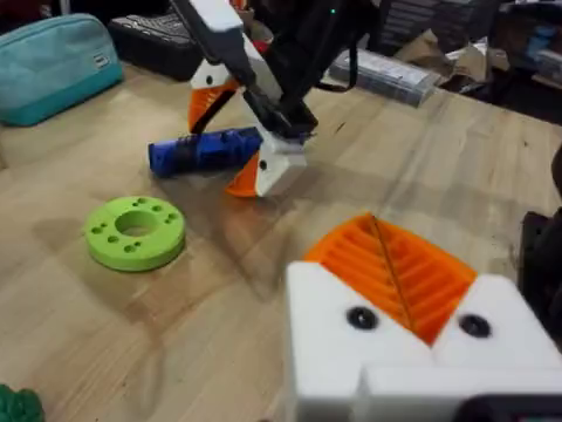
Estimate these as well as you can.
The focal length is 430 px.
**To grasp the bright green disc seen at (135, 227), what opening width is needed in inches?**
Roughly 3.3 inches.

